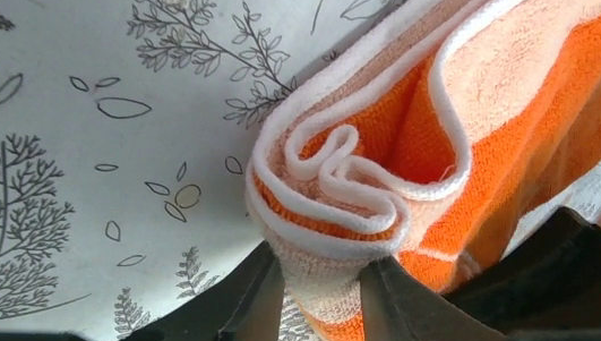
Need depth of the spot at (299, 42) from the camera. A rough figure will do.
12 cm

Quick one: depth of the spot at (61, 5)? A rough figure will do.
8 cm

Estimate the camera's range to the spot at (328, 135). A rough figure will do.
13 cm

